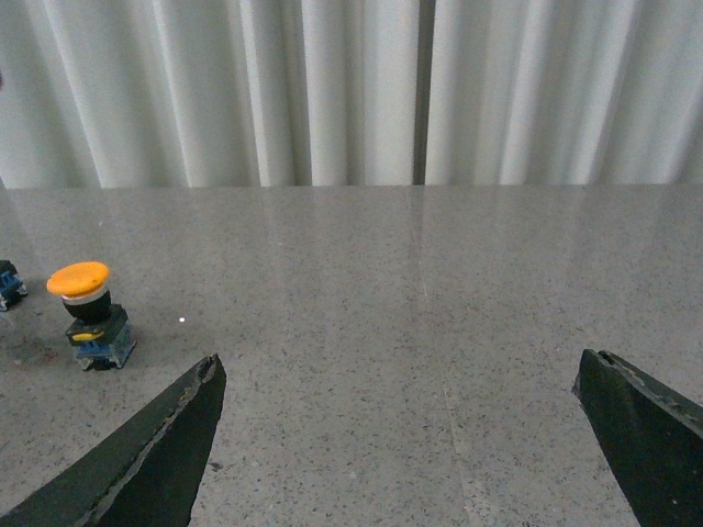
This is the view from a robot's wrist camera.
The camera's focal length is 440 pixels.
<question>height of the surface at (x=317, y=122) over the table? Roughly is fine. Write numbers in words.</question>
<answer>ninety-three millimetres</answer>
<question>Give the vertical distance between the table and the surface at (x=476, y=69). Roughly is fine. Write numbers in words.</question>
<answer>one hundred sixty-two millimetres</answer>
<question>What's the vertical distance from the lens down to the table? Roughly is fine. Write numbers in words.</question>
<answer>two hundred twenty-eight millimetres</answer>
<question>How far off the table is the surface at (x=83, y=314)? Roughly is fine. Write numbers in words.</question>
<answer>forty-seven millimetres</answer>
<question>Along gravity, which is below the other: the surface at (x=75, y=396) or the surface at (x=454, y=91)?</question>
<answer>the surface at (x=75, y=396)</answer>
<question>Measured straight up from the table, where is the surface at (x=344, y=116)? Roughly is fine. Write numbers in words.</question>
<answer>ninety-eight millimetres</answer>
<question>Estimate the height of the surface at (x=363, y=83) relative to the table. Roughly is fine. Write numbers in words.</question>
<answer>one hundred forty-three millimetres</answer>
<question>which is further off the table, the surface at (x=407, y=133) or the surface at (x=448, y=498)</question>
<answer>the surface at (x=407, y=133)</answer>
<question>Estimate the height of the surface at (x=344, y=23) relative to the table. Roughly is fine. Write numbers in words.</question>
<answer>two hundred twenty millimetres</answer>
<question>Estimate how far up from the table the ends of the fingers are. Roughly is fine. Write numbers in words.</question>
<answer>one hundred fifty-eight millimetres</answer>
